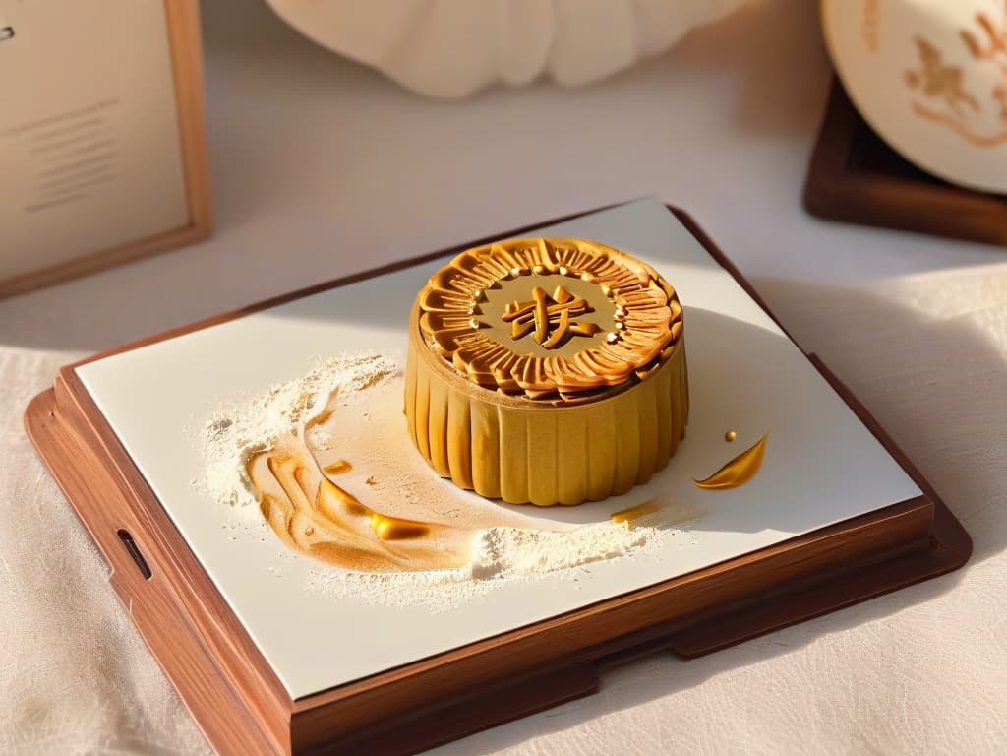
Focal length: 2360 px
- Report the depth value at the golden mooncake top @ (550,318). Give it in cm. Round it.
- 54 centimeters
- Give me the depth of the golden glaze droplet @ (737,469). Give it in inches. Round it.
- 22 inches
